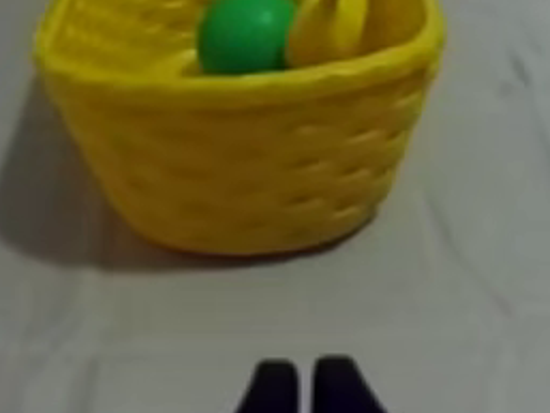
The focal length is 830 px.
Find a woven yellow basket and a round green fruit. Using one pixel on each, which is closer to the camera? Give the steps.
Woven yellow basket: pixel (240, 138), depth: about 35.3 cm
Round green fruit: pixel (251, 31), depth: about 46.9 cm
Compare the depths: 35.3 < 46.9
Closer: woven yellow basket
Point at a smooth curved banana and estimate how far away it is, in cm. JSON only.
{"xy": [332, 5], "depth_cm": 44.5}
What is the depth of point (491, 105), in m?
0.513
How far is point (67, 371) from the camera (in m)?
0.367
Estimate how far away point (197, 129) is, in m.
0.348
